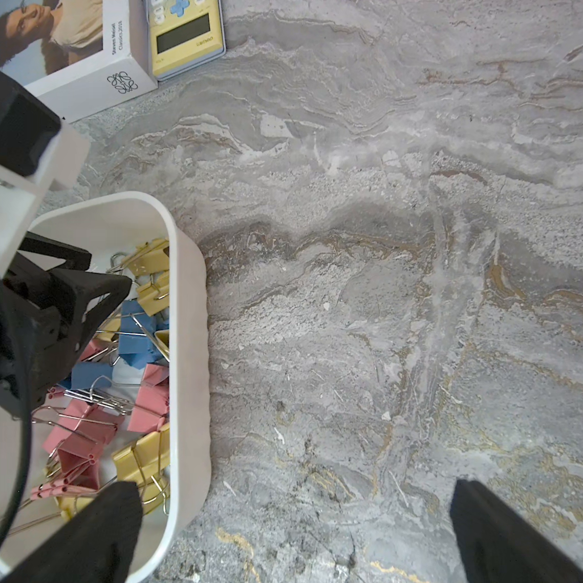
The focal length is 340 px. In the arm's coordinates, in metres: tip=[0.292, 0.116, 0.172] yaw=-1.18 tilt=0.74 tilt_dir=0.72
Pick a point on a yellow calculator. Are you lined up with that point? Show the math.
Yellow calculator: at (183, 22)
Going straight down, the gripper lands at: (363, 431)
Offset right in the image ≈ -0.164 m
Offset up in the image ≈ 0.363 m
Image right, in the arm's axes = (cos(yaw), sin(yaw)) = (cos(-1.18), sin(-1.18)) = (0.381, -0.925)
Image up, in the arm's axes = (-sin(yaw), cos(yaw)) = (0.925, 0.381)
Move = offset right × image right + offset up × image up = -0.164 × (0.381, -0.925) + 0.363 × (0.925, 0.381) = (0.273, 0.290) m
New position = tip + move = (0.292, 0.116) + (0.273, 0.290) = (0.565, 0.406) m
Distance to move = √(0.273² + 0.290²) = 0.398 m
Lined up (within 0.02 m)? 0.398 ≥ 0.02, so no
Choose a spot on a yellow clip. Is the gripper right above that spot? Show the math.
Yellow clip: at (142, 459)
Going straight down, the gripper lands at: (363, 431)
Offset right in the image ≈ -0.165 m
Offset up in the image ≈ -0.023 m
Image right, in the arm's axes = (cos(yaw), sin(yaw)) = (cos(-1.18), sin(-1.18)) = (0.381, -0.925)
Image up, in the arm's axes = (-sin(yaw), cos(yaw)) = (0.925, 0.381)
Move = offset right × image right + offset up × image up = -0.165 × (0.381, -0.925) + (-0.023) × (0.925, 0.381) = (-0.084, 0.144) m
New position = tip + move = (0.292, 0.116) + (-0.084, 0.144) = (0.208, 0.260) m
Distance to move = √((-0.084)² + 0.144²) = 0.167 m
Lined up (within 0.02 m)? 0.167 ≥ 0.02, so no
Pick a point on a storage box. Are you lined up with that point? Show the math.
Storage box: at (70, 49)
Going straight down, the gripper lands at: (363, 431)
Offset right in the image ≈ -0.275 m
Offset up in the image ≈ 0.337 m
Image right, in the arm's axes = (cos(yaw), sin(yaw)) = (cos(-1.18), sin(-1.18)) = (0.381, -0.925)
Image up, in the arm's axes = (-sin(yaw), cos(yaw)) = (0.925, 0.381)
Move = offset right × image right + offset up × image up = -0.275 × (0.381, -0.925) + 0.337 × (0.925, 0.381) = (0.207, 0.383) m
New position = tip + move = (0.292, 0.116) + (0.207, 0.383) = (0.499, 0.499) m
Distance to move = √(0.207² + 0.383²) = 0.435 m
Lined up (within 0.02 m)? 0.435 ≥ 0.02, so no
